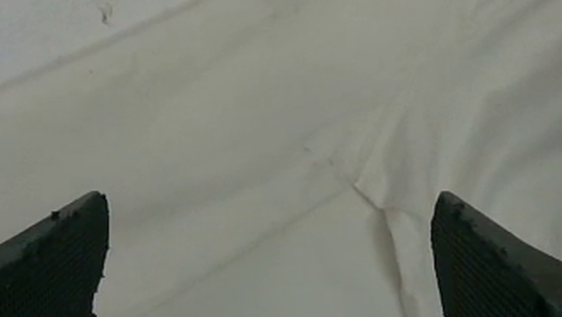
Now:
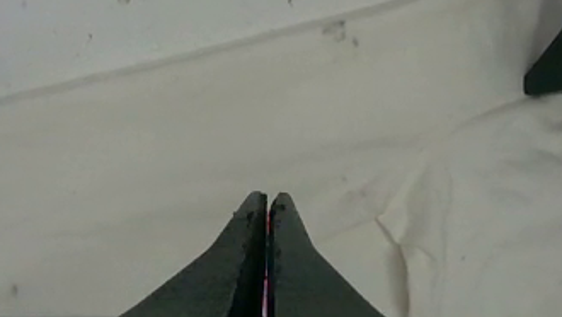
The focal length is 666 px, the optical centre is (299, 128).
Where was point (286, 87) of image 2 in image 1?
[121, 126]
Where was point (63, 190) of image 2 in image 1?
out of view
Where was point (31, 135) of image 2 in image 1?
out of view
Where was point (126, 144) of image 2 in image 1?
out of view
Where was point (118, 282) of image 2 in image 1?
out of view
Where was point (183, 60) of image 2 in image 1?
out of view
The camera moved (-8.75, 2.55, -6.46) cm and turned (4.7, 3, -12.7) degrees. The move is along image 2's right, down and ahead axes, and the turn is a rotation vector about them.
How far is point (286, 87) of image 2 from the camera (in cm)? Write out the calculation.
Same point in image 1: (121, 126)
Lens distortion: small
Corrected for the turn = (121, 126) rotated by (-4.7, -3, 12.7) degrees = (82, 137)
Disparity in x = 82 − 286 = -204 px
Pixels from centre = 82 − 299 = -217 px
Depth = (focal length × move right − pixels from centre × move ahead) / disparity = (666 × (-8.75) − (-217) × (-6.46)) / (-204) = (-5827.5 − 1401.82) / (-204) = -7229.32 / (-204) = 35.4 cm
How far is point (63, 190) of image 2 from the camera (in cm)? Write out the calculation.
Same point in image 1: out of view, so can't triangulate
Depth by eye ≈ 30.5 cm
